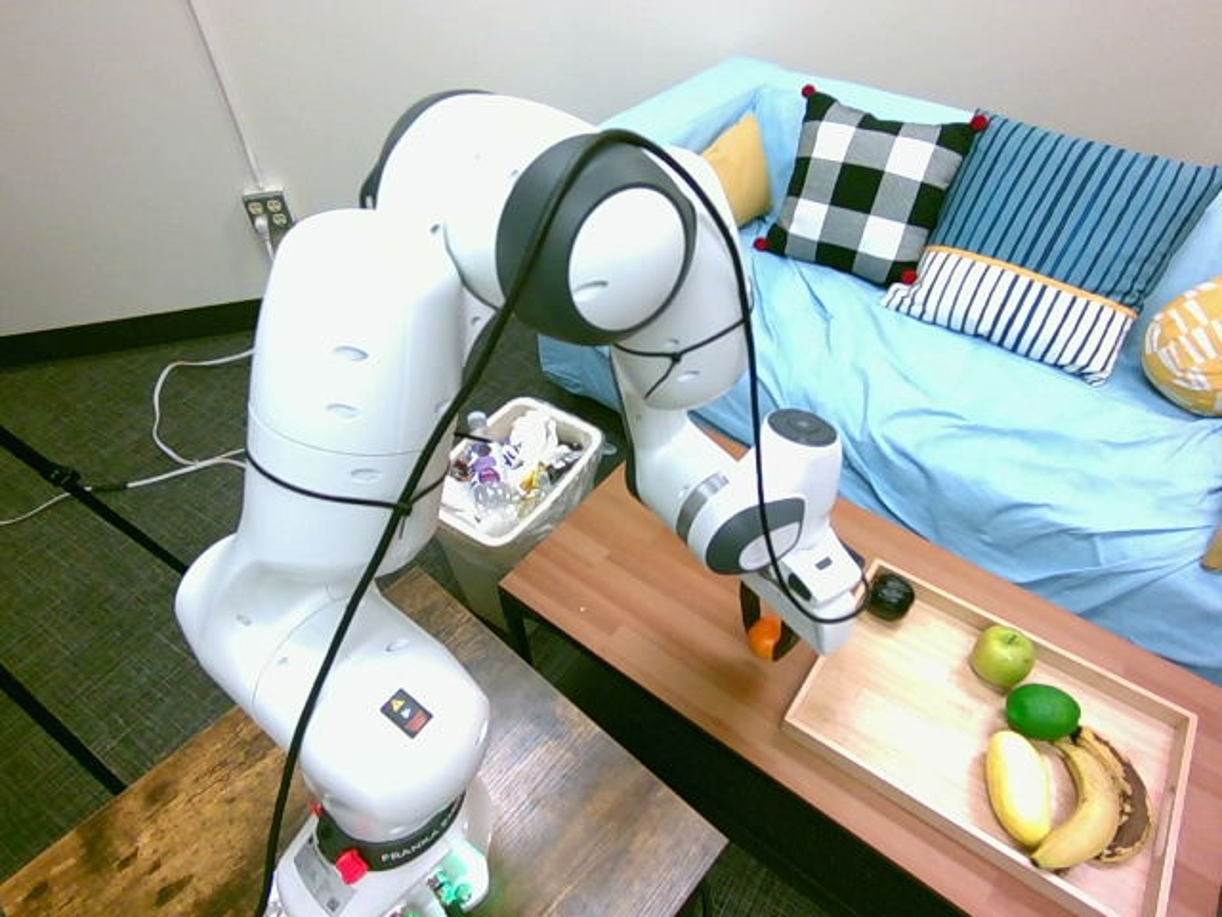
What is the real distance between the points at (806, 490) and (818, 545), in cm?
9.6
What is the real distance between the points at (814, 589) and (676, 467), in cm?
19.0
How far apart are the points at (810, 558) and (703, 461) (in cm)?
16.2
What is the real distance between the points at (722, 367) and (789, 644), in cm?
49.1
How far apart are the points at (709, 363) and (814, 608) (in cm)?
37.3
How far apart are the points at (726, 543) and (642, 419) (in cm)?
13.5
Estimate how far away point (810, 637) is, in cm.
81.7
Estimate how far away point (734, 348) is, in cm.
50.8
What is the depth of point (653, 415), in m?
0.68
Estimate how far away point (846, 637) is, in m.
0.81
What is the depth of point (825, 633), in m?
0.78
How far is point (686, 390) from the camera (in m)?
0.53
